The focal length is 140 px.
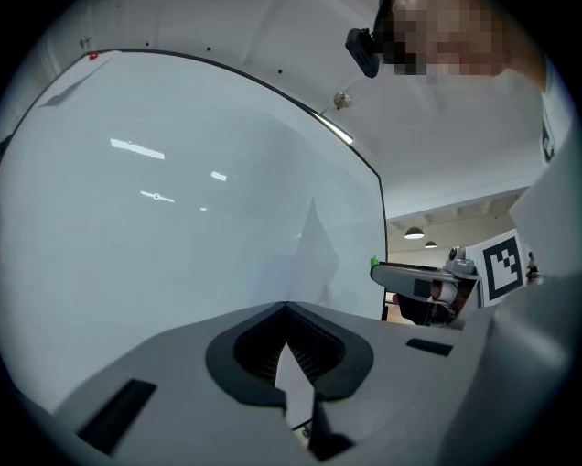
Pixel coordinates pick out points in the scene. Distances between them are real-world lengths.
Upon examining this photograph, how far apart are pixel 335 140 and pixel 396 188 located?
8.908 feet

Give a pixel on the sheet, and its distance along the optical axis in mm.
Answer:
(317,255), 262 mm

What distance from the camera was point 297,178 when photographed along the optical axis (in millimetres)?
259

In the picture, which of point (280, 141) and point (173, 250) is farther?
point (280, 141)

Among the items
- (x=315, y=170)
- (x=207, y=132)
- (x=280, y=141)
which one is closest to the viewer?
(x=207, y=132)

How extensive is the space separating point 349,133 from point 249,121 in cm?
270.6

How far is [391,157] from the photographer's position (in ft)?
7.118

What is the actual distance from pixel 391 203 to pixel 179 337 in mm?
3061

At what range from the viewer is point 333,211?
31.0cm

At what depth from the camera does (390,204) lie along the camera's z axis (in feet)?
7.570

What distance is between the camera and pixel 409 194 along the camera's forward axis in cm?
202.1

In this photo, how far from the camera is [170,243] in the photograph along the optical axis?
5.21 inches

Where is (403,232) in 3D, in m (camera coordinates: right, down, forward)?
(3.387, -0.028, 3.518)

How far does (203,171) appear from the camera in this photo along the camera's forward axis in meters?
0.163

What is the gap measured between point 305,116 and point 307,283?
0.416 m

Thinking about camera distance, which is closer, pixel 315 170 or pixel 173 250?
pixel 173 250

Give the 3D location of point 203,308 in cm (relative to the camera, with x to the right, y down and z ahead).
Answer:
(-10.8, 9.4, 14.3)

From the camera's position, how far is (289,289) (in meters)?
0.217
